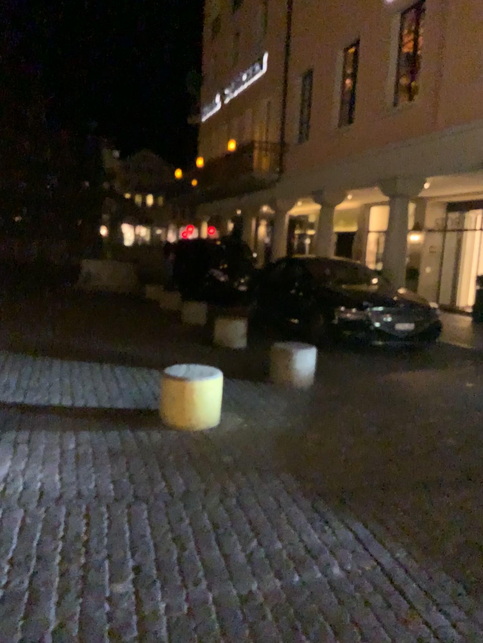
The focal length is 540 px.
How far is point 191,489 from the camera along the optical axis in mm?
3230

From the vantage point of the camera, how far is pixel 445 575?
250 centimetres

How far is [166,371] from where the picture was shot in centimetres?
436

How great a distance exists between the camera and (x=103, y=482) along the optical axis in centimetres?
325

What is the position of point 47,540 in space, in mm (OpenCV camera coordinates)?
(-919, 1077, 2582)

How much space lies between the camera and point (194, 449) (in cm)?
388

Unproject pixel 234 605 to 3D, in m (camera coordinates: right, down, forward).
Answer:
(-0.03, 1.17, 2.18)

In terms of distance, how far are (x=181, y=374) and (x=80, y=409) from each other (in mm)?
940

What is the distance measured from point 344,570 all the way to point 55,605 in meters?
1.25

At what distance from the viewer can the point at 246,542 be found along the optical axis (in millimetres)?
2668

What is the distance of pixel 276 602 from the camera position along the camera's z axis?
2.21 meters

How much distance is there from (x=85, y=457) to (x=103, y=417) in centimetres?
80

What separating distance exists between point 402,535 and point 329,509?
1.38ft

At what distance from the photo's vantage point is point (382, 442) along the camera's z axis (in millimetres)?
4246

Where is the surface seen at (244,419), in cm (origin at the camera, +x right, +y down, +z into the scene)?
(3, 89, 458)

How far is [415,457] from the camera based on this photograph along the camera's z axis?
157 inches
